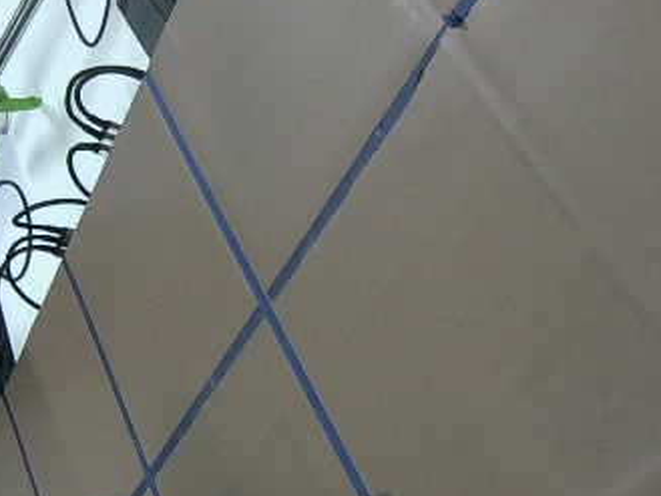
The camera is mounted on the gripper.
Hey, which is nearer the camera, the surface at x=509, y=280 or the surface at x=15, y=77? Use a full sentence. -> Out of the surface at x=509, y=280 and the surface at x=15, y=77, closest to the camera is the surface at x=509, y=280.
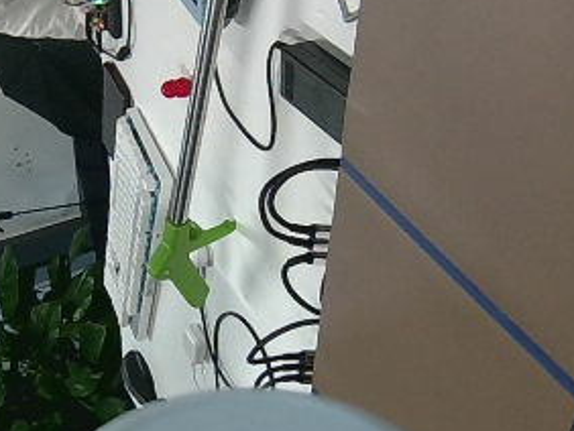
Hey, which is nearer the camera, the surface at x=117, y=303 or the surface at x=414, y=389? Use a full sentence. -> Out of the surface at x=117, y=303 and the surface at x=414, y=389, closest to the camera is the surface at x=414, y=389.
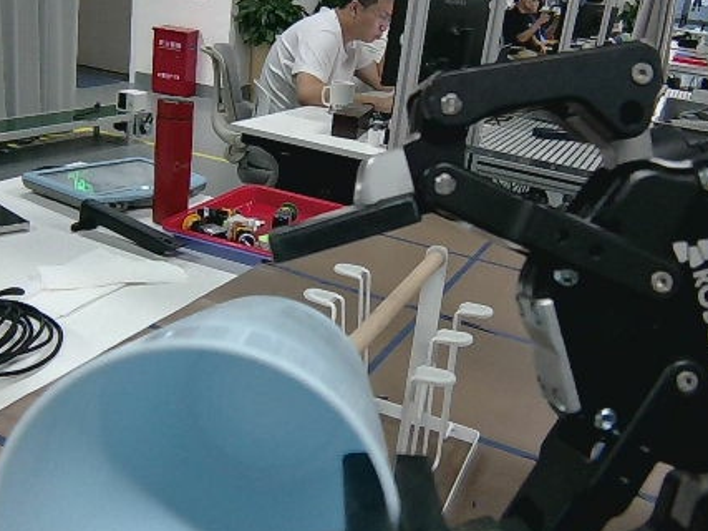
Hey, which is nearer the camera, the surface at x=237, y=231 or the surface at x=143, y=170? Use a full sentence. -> Out of the surface at x=237, y=231 and the surface at x=143, y=170, closest to the camera is the surface at x=237, y=231.
